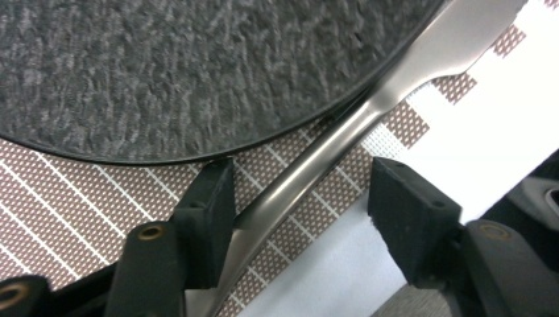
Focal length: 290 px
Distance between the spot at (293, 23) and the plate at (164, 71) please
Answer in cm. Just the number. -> 4.5
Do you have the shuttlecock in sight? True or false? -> False.
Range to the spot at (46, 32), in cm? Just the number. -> 9.5
